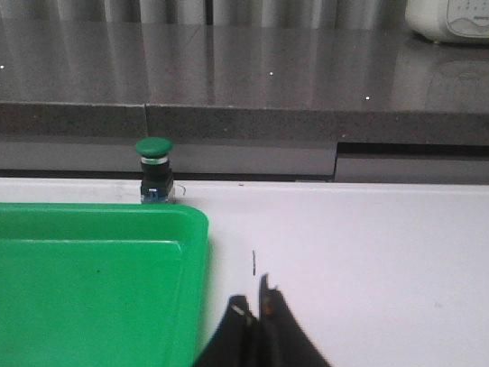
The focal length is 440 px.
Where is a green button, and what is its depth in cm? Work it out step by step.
Pixel: (152, 146)
Opposite edges: (135, 147), (171, 147)
Span in pixels = 171 - 135 = 36 px
Real span: about 3.5 cm
Distance = focal length * real span / span in pixels = 440 * 3.5 / 36 = 42.8 cm
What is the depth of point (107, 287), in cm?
36.8
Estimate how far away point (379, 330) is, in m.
0.336
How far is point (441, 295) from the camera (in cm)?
37.3
